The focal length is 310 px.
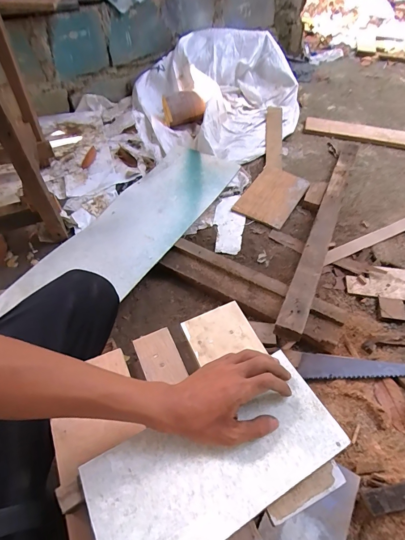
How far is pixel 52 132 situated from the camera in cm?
133.4

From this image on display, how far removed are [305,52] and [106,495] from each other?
2354mm

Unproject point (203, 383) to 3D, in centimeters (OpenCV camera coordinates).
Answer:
(0.1, 13.3, 36.3)

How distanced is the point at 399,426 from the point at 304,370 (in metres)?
0.211

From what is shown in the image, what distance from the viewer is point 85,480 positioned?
1.100 feet

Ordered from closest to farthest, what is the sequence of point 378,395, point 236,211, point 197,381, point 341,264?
point 197,381
point 378,395
point 341,264
point 236,211

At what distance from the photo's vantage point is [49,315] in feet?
1.552

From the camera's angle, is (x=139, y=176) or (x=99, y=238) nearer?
(x=99, y=238)

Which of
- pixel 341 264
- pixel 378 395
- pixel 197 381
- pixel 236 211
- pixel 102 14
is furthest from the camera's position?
pixel 102 14

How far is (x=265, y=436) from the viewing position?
0.366 m

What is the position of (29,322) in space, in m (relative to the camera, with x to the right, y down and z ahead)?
(-0.258, 0.078, 0.462)

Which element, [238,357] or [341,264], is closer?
[238,357]

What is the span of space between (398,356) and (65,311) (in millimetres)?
741

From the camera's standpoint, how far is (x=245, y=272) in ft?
2.714

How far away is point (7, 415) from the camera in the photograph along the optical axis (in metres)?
0.297

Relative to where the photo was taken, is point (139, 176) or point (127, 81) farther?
point (127, 81)

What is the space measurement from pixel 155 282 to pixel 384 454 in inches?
25.40

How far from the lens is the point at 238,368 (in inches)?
14.68

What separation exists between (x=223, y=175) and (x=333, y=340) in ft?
2.192

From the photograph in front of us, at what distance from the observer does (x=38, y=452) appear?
0.376 metres

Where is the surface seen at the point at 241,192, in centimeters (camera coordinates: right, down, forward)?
(13.4, -26.9, 107.4)

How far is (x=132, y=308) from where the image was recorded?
0.830 meters

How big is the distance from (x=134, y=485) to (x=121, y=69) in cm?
161.6
